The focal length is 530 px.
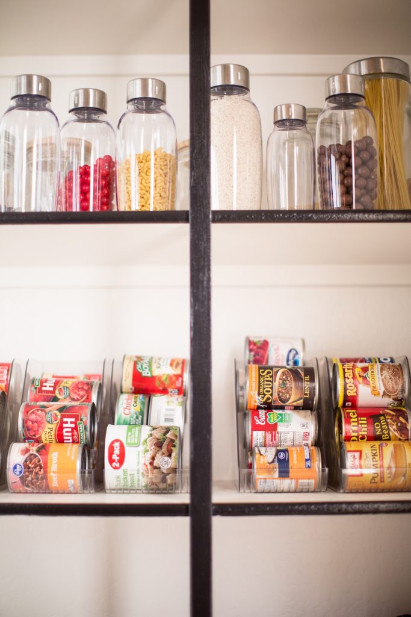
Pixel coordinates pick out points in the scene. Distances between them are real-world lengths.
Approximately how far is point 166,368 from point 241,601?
56 centimetres

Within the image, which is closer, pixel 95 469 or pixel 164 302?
pixel 95 469

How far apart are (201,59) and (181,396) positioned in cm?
62

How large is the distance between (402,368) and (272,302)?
34 cm

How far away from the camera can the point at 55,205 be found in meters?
1.01

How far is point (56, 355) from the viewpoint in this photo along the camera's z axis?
4.10ft

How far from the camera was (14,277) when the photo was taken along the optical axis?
4.09 ft

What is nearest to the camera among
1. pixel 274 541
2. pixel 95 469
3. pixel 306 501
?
pixel 306 501

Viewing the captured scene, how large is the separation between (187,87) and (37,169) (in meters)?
0.48

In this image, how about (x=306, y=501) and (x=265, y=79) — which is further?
(x=265, y=79)

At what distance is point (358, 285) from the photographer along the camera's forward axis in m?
1.26

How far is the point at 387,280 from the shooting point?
4.13 feet

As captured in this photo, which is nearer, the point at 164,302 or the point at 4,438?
the point at 4,438

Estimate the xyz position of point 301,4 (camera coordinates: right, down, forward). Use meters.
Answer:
(0.20, -0.63, 1.11)

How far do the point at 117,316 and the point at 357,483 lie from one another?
642 mm

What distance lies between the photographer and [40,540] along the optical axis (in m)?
1.21

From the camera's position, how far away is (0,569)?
3.94 feet

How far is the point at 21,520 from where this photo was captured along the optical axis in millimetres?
1214

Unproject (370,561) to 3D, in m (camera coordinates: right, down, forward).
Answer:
(0.38, 0.57, 1.21)

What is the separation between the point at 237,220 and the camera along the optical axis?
88 centimetres

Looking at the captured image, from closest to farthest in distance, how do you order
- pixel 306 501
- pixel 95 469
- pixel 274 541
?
pixel 306 501, pixel 95 469, pixel 274 541

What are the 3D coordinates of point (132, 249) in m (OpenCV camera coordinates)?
(-0.15, -0.12, 1.09)

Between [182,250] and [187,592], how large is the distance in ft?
2.49
